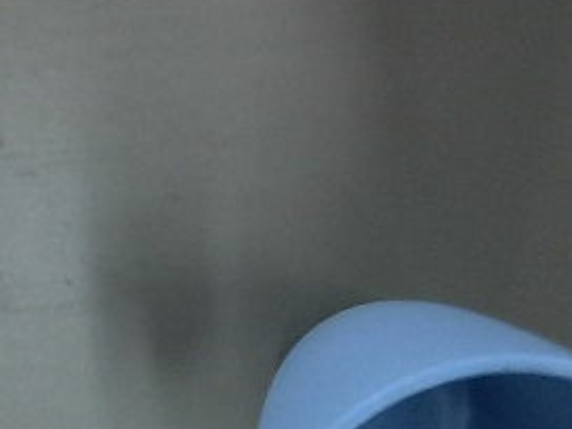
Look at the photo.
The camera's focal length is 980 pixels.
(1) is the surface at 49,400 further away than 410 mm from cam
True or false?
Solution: false
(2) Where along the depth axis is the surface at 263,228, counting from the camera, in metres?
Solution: 0.251 m
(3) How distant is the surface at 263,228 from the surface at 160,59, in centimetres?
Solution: 4.9 cm
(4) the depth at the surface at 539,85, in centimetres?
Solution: 25.4 cm
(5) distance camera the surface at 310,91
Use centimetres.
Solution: 24.8 cm
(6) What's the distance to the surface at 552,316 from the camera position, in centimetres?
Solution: 26.2 cm
